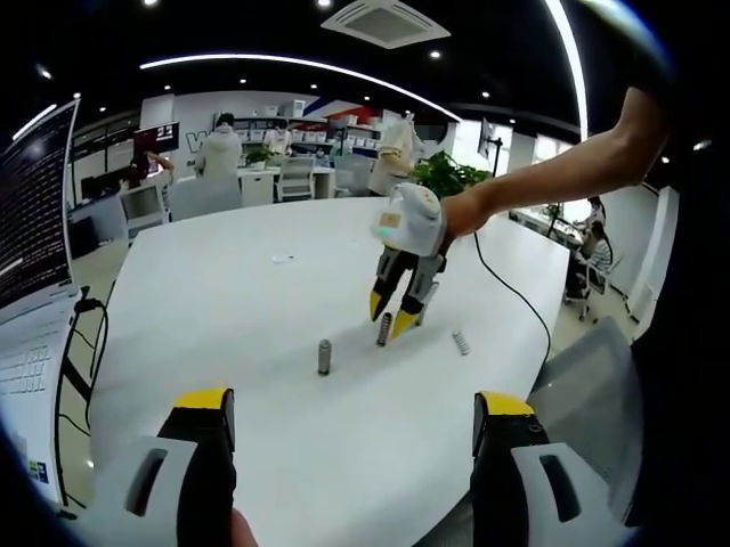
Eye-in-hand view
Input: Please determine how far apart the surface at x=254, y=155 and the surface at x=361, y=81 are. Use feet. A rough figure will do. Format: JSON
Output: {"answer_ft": 11}
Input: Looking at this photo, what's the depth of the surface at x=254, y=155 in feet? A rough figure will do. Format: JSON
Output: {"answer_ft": 10}
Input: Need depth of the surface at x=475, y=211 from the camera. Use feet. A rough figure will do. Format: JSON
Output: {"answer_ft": 1}
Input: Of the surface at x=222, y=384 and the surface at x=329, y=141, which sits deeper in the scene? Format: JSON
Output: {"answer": "surface at x=329, y=141"}
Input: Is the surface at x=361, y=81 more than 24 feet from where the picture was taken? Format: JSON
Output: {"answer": false}
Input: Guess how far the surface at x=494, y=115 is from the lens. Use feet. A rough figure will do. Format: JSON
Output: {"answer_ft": 13}
